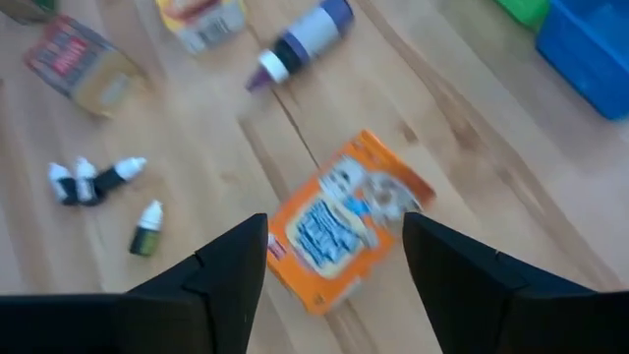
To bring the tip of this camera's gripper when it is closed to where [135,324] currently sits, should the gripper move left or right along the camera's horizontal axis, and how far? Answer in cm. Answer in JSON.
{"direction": "left", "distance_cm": 3.2}

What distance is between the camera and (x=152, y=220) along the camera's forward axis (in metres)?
0.280

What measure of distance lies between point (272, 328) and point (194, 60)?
0.893ft

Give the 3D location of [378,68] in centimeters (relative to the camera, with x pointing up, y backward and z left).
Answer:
(10.1, -29.8, -6.1)

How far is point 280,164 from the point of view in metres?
0.289

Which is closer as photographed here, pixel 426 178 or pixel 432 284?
pixel 432 284

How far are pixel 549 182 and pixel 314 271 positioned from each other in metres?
0.197

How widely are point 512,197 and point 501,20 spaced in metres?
0.166

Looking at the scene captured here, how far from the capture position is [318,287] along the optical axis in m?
0.221

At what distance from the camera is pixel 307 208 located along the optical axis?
0.235m

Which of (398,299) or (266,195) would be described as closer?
(398,299)

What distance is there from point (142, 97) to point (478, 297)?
357 millimetres

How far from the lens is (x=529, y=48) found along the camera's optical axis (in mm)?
280

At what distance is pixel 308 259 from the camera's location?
0.746 ft

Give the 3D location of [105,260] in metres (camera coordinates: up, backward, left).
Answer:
(-0.077, -0.290, 0.190)

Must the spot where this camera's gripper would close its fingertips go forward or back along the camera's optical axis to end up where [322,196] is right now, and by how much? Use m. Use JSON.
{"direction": "forward", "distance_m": 0.125}

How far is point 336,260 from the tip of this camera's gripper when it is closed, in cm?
12.0

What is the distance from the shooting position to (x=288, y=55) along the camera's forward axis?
0.285 metres

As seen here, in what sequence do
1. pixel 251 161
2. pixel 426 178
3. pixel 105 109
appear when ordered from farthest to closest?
1. pixel 105 109
2. pixel 251 161
3. pixel 426 178

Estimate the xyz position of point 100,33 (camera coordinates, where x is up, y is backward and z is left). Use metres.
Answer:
(0.164, -0.365, 0.245)

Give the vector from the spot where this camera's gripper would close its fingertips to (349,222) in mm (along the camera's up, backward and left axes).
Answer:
(-14, -116, -15)

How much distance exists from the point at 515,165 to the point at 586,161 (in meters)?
0.052

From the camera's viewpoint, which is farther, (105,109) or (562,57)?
(105,109)

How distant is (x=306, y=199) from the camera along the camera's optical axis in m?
0.237

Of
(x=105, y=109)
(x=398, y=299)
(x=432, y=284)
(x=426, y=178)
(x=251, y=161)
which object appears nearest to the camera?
(x=432, y=284)

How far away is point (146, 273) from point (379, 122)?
9.68 inches

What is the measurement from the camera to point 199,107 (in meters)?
0.318
